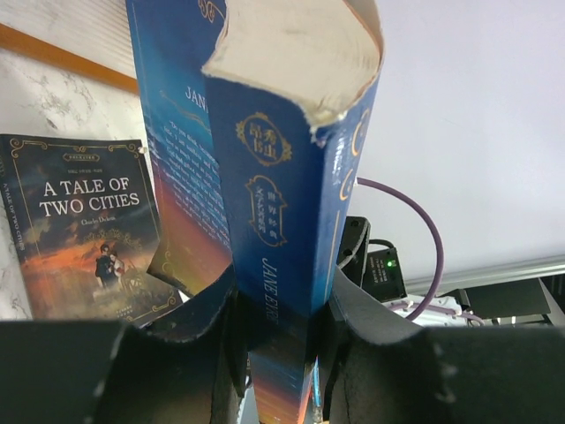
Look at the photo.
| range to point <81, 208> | 34 cm |
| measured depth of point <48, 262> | 30 cm |
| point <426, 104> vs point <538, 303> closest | Point <426, 104> |
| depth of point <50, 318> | 31 cm |
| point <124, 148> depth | 40 cm |
